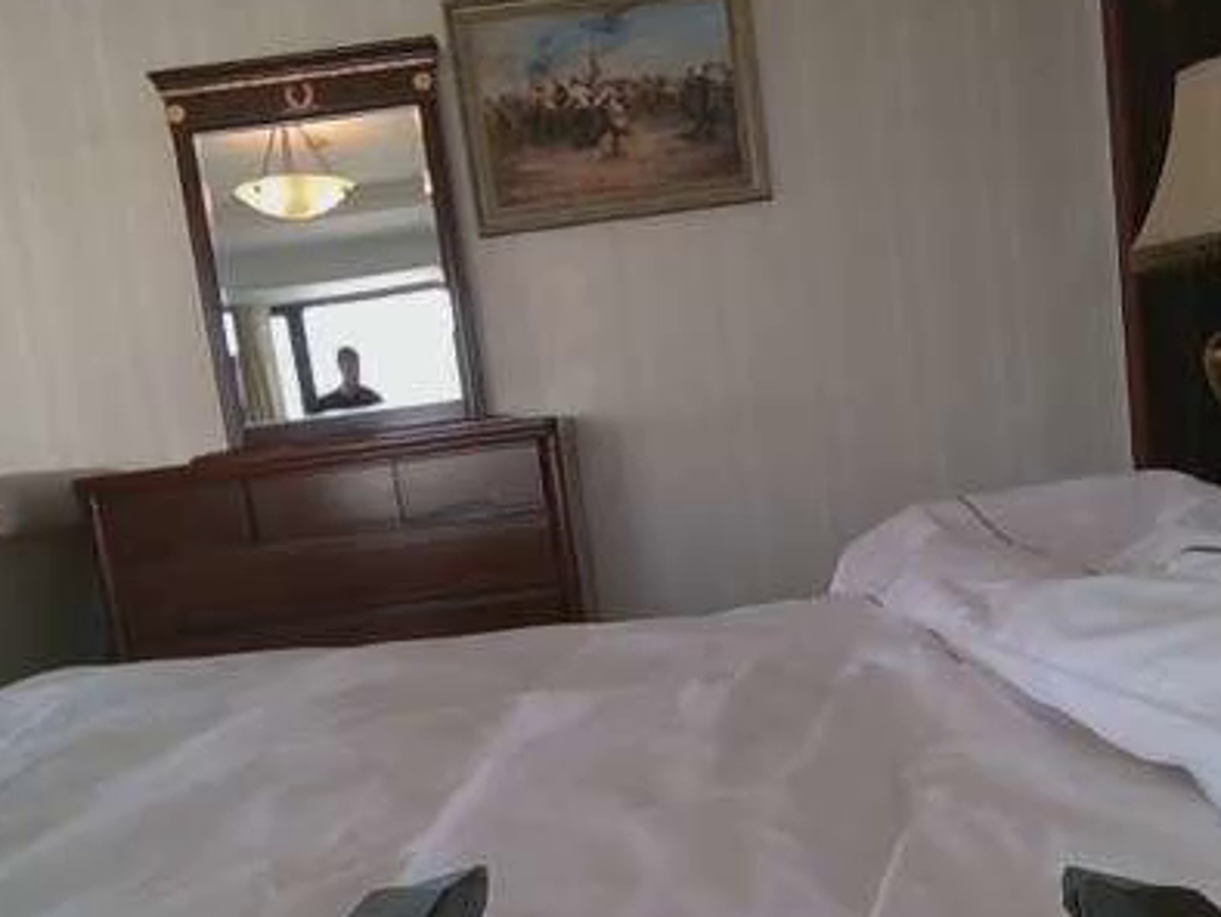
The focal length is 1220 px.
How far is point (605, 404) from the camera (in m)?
3.330
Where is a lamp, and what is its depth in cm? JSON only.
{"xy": [289, 193], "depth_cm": 317.4}
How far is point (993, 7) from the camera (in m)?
3.206
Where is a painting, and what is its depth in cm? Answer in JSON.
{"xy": [605, 94], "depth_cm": 319.7}
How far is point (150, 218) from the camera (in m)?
3.207
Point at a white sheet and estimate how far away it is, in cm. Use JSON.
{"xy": [785, 797], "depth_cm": 68.1}
